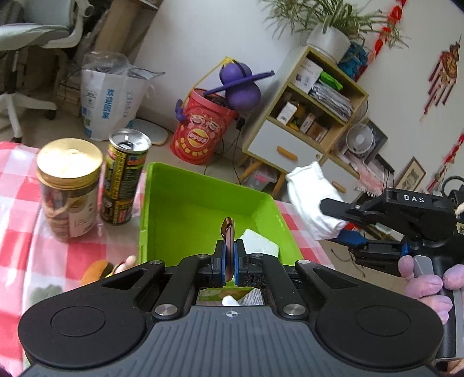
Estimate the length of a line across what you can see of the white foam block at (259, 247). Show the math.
True size: about 7.1 cm
Edge pixels: (240, 236), (276, 257)
Size in pixels = sqrt((276 - 240)^2 + (257 - 236)^2) = 42 px
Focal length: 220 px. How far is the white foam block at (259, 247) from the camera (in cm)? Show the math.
Distance = focal length * true size / size in pixels = 220 * 7.1 / 42 = 37.2 cm
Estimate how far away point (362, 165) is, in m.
1.243
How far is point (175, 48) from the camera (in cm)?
97.5
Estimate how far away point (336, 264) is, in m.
1.086
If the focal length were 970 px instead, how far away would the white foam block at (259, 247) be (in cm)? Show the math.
Distance = focal length * true size / size in pixels = 970 * 7.1 / 42 = 164.0 cm
